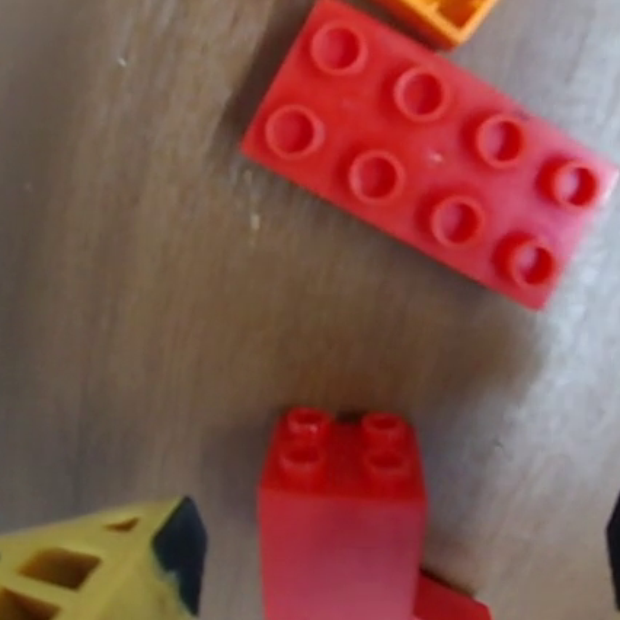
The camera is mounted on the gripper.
<question>In this photo, is the gripper on the left or the right side of the small red lego at [342, 527]?</question>
<answer>Right</answer>
<question>Ignoring left and right, is the long red lego at [431, 171] up or down from the small red lego at [342, 527] in the picture?</question>
<answer>Up</answer>
<question>which way should the long red lego at [431, 171] move sideways to be horizontally centered in the image? one word please.</question>
<answer>Left</answer>
